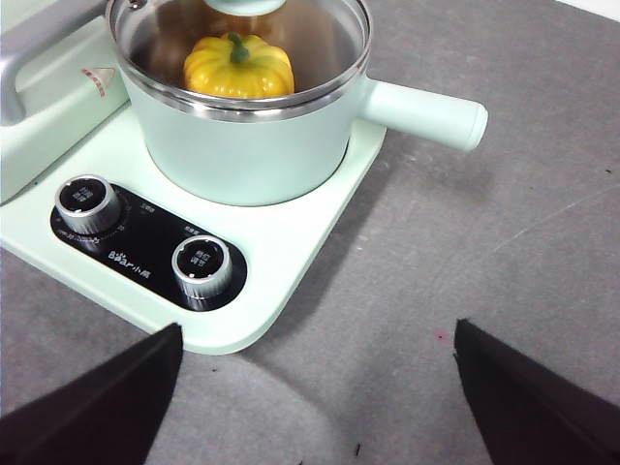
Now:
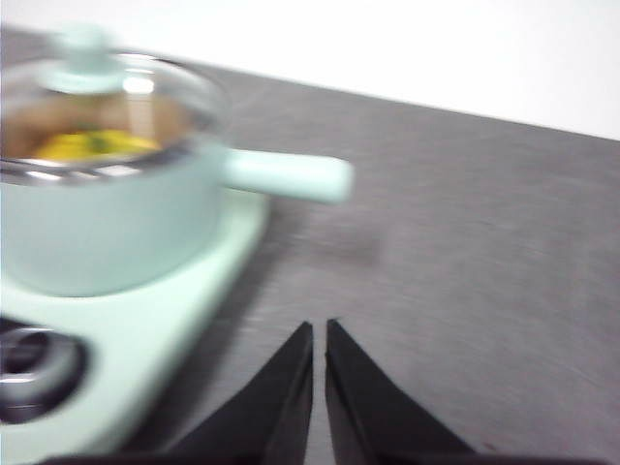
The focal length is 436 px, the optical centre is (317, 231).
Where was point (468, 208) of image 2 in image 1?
[596, 150]
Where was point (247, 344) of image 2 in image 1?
[354, 261]
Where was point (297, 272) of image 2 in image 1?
[406, 197]
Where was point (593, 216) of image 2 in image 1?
out of view
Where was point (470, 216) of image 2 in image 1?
[596, 159]
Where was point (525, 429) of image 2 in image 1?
[595, 385]
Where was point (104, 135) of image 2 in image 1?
[250, 46]
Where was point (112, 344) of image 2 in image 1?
[255, 255]
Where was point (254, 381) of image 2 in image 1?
on the gripper
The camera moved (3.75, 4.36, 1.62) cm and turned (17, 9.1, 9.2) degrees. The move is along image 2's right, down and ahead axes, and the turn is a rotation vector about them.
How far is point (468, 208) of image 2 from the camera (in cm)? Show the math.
Same point in image 1: (596, 150)
Lens distortion: small
Corrected for the turn = (596, 150) rotated by (-17, -9.1, -9.2) degrees = (497, 247)
Shift in y = 247 − 208 = 39 px
Pixels from centre = 247 − 231 = 16 px
Depth = (focal length × move down − pixels from centre × move ahead) ÷ shift = (436 × 4.36 − 16 × 1.62) ÷ 39 = (1900.96 − 25.92) ÷ 39 = 1875.04 ÷ 39 = 48.1 cm
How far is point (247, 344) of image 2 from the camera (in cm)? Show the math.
Same point in image 1: (354, 261)
Lens distortion: small
Corrected for the turn = (354, 261) rotated by (-17, -9.1, -9.2) degrees = (300, 396)
Shift in x = 300 − 247 = 53 px
Pixels from centre = 300 − 317 = -17 px
Depth = (focal length × move right − pixels from centre × move ahead) ÷ shift = (436 × 3.75 − (-17) × 1.62) ÷ 53 = (1635 − (-27.54)) ÷ 53 = 1662.54 ÷ 53 = 31.4 cm
